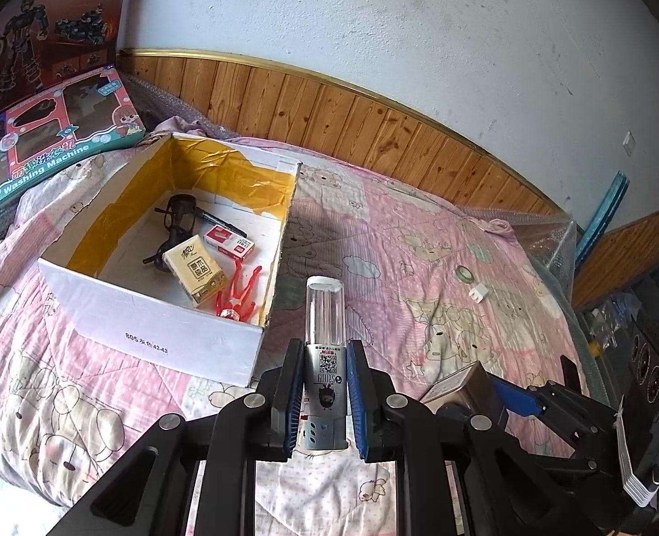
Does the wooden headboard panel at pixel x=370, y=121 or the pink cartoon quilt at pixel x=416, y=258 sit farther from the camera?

The wooden headboard panel.

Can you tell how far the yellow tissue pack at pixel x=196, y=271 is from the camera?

304 mm.

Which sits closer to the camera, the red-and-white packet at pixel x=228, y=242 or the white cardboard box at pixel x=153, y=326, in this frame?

The white cardboard box.

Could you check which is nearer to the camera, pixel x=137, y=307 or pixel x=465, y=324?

Pixel x=137, y=307.

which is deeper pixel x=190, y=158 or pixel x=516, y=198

Pixel x=516, y=198.

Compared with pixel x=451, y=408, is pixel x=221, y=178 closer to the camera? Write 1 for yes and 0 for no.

0

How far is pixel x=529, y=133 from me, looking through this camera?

632 mm.

